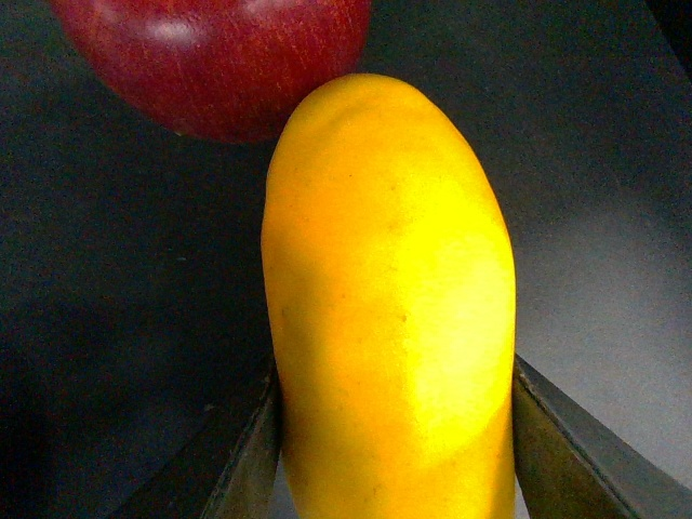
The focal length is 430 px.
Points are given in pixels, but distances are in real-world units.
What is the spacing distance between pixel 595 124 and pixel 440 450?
0.510 ft

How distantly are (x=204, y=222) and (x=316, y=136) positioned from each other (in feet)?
0.297

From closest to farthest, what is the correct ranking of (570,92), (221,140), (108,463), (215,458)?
1. (215,458)
2. (221,140)
3. (108,463)
4. (570,92)

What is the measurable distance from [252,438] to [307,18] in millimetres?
85

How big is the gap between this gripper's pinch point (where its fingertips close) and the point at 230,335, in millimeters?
72

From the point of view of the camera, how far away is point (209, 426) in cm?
7.3

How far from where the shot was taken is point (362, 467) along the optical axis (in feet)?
0.242

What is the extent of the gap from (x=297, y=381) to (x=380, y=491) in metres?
0.024

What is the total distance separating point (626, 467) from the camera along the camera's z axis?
6.5 centimetres

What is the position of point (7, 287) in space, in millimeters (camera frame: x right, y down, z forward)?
(-120, 8, 150)

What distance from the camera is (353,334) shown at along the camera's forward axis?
7.3cm

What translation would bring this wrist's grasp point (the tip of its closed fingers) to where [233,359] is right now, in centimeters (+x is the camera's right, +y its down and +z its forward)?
(-4.8, 1.1, 5.1)

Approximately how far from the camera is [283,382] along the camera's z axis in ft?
0.276

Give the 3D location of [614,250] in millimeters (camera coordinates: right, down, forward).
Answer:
(103, -6, 165)

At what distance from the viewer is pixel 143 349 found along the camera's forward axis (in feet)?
0.494

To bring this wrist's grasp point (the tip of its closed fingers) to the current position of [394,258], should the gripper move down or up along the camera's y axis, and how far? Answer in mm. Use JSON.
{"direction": "up", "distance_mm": 23}

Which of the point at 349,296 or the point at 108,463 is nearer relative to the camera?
the point at 349,296

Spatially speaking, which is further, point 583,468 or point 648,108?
point 648,108

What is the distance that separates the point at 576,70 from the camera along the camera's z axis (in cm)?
17.3

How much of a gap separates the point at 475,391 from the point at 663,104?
0.552 ft

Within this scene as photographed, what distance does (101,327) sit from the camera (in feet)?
0.495

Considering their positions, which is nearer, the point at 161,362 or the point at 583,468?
the point at 583,468

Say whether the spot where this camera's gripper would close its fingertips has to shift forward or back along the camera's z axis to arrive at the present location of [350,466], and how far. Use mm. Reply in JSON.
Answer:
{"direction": "back", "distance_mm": 26}

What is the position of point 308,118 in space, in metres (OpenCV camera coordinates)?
(-0.008, -0.029, 0.086)

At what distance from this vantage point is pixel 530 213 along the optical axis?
0.540 ft

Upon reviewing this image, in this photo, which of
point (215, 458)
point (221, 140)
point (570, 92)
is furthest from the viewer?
point (570, 92)

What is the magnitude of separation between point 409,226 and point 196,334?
10.7cm
